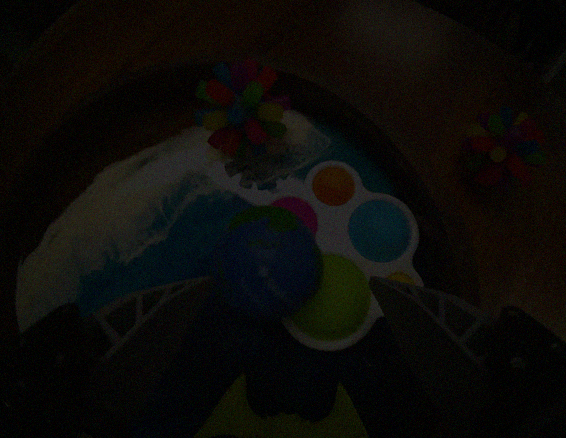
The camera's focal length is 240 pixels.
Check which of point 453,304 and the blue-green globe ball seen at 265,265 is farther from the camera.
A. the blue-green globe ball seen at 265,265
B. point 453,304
A
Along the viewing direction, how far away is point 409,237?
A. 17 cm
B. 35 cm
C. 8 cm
A
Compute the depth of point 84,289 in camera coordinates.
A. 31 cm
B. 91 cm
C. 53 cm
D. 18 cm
D
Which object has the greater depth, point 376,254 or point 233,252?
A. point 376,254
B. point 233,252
A
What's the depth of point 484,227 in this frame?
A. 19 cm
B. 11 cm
A
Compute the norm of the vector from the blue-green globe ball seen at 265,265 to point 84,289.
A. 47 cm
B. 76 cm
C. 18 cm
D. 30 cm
C
